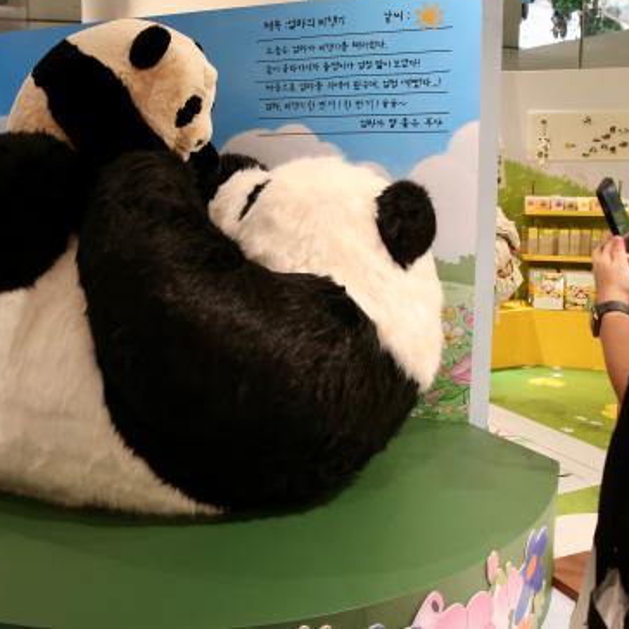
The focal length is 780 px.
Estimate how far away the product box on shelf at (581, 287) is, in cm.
449.6
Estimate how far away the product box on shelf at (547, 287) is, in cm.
453.5
